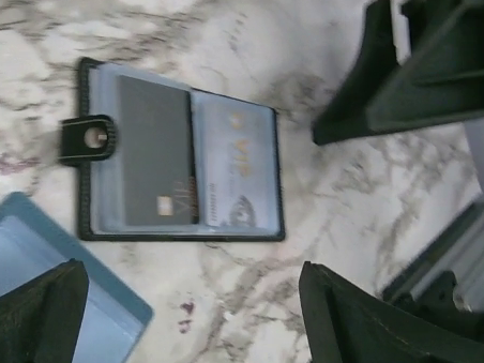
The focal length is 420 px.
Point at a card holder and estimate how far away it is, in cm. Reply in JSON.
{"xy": [161, 156], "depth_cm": 24.9}
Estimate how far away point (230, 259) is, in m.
0.293
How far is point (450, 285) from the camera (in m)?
0.483
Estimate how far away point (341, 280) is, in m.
0.121
